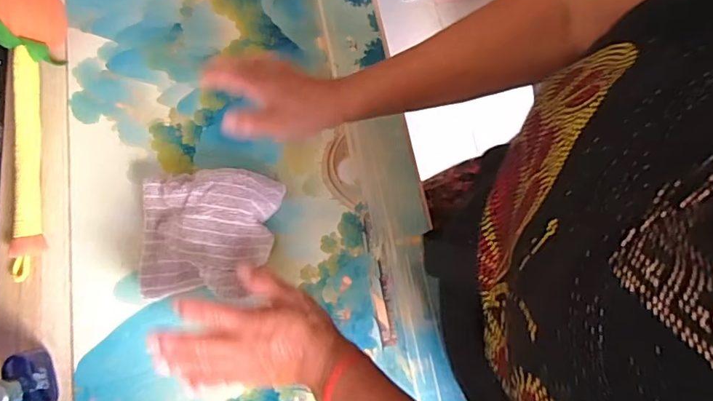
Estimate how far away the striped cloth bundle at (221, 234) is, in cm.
49.4
